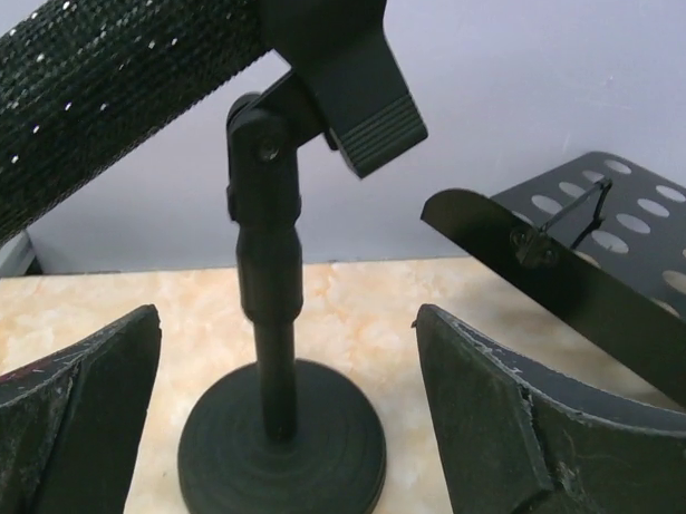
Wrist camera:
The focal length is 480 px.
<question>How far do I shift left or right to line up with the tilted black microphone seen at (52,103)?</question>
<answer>5.4 centimetres to the left</answer>
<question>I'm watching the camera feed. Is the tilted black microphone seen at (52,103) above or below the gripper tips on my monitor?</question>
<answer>above</answer>
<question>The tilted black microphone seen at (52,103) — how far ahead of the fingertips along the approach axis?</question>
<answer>1.7 centimetres</answer>
